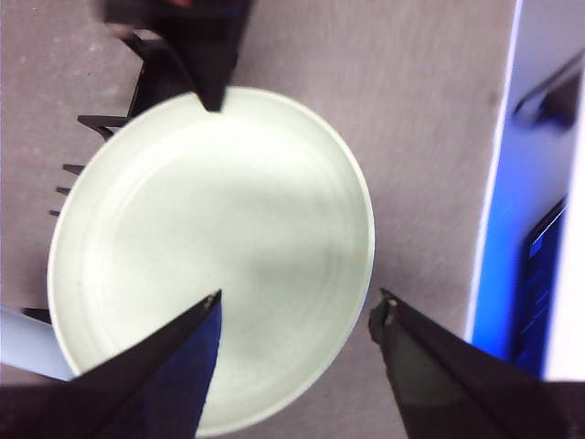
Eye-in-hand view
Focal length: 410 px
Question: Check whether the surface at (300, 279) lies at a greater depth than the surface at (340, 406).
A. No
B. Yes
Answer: A. No

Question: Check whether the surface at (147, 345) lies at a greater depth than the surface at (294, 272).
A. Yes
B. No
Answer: B. No

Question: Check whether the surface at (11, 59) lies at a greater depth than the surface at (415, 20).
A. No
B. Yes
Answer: B. Yes

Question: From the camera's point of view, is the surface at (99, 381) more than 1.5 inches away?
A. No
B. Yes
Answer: B. Yes

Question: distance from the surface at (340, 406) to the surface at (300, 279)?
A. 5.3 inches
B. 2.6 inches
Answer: A. 5.3 inches

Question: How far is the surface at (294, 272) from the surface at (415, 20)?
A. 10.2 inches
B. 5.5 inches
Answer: A. 10.2 inches

